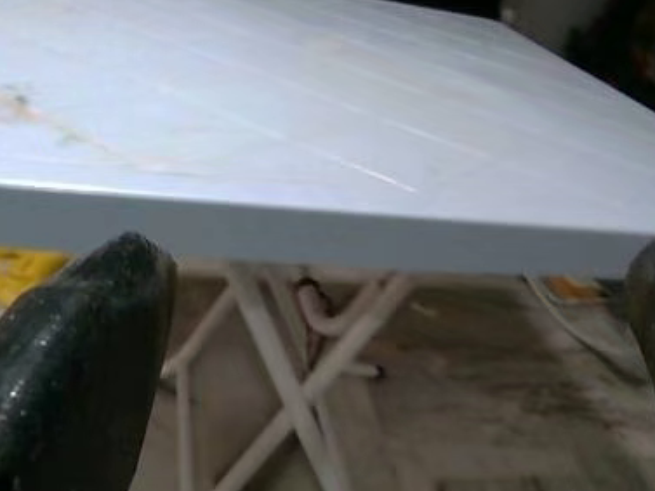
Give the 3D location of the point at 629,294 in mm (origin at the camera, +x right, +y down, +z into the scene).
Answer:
(44, 7, 102)

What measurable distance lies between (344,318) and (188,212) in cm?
40.0

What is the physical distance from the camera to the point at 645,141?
0.69 meters

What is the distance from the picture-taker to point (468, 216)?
0.44 metres

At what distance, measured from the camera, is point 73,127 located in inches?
17.53

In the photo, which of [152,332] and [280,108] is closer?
[152,332]

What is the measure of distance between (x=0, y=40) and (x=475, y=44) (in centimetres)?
59.2

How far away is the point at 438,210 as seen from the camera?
439mm

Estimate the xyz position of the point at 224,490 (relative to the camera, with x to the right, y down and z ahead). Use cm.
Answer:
(-12.0, 28.8, 83.4)

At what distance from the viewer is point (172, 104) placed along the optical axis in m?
0.51

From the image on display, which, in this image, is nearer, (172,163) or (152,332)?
(152,332)

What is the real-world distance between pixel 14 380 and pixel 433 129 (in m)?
0.54

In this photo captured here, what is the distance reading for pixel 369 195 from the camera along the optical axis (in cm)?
44.1

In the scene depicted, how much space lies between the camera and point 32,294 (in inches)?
2.97

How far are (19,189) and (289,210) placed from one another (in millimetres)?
145

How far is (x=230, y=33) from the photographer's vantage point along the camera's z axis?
736 mm

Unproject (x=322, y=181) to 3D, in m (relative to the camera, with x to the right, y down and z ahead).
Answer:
(-0.003, -0.041, 0.447)

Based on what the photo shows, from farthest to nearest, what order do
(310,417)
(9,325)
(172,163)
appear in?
1. (310,417)
2. (172,163)
3. (9,325)

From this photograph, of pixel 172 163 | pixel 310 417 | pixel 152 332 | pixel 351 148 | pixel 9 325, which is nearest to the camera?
pixel 9 325

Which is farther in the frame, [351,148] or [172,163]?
[351,148]

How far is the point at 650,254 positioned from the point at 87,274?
7.4cm

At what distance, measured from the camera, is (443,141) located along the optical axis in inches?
21.96
